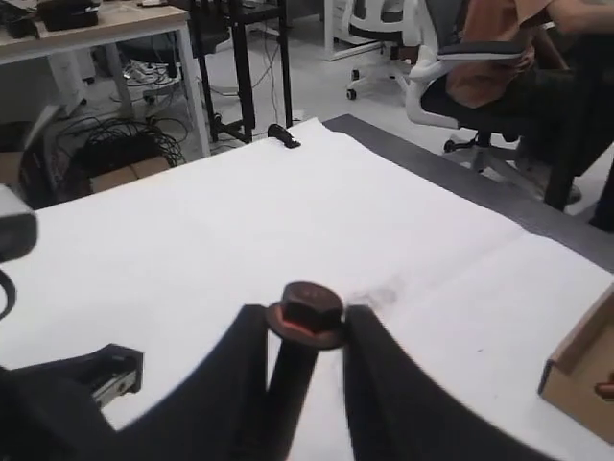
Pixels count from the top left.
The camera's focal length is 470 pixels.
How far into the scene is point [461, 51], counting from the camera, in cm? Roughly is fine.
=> 145 cm
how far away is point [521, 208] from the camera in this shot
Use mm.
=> 573 mm
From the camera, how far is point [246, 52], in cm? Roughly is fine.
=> 205 cm
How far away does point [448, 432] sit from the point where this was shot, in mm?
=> 67 mm
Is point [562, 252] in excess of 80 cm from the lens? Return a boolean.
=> False
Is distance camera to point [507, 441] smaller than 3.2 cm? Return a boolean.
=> False
